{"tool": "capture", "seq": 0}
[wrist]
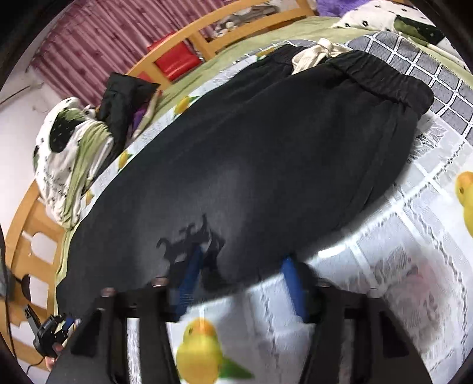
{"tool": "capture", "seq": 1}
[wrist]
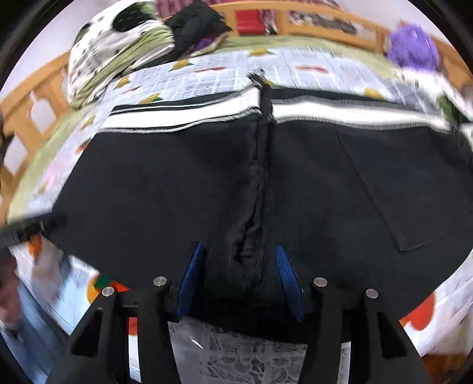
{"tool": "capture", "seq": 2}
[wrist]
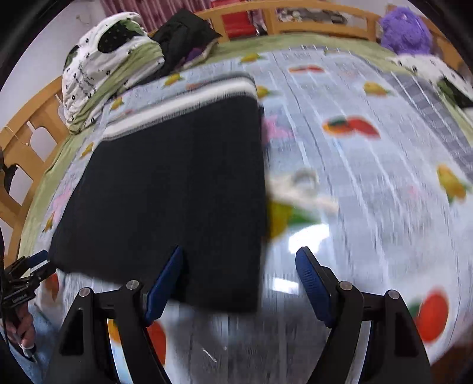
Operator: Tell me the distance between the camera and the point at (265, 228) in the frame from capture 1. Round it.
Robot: 0.13 m.
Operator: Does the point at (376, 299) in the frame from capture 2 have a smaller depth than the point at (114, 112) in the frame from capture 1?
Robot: Yes.
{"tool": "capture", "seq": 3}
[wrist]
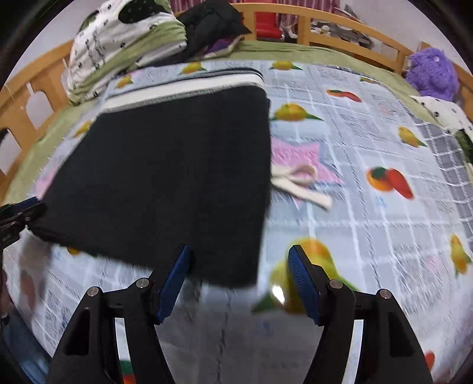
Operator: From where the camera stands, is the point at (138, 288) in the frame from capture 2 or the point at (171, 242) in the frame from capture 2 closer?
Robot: The point at (138, 288) in the frame from capture 2.
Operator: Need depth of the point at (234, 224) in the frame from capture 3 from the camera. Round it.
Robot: 0.13 m.
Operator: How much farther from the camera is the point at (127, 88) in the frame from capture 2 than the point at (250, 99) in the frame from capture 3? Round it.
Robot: 0.33 m.
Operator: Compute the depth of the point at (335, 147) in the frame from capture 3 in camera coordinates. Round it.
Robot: 0.21 m.
